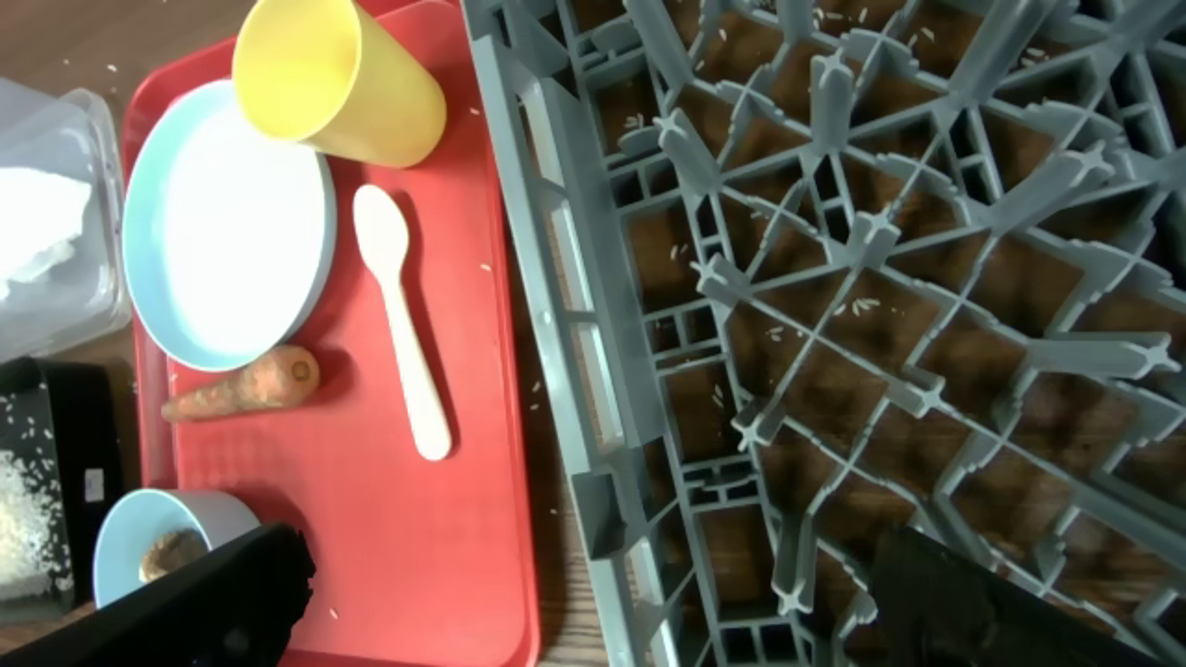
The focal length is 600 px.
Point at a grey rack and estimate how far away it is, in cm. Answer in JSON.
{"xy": [590, 182], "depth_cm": 26.6}
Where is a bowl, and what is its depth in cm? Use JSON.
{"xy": [154, 512], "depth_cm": 36.5}
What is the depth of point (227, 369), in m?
0.368
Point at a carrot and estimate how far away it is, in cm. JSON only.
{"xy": [273, 386], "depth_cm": 33.9}
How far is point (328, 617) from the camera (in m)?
0.363
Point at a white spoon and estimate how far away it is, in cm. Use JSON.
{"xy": [380, 225], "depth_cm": 34.1}
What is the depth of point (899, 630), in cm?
8.7
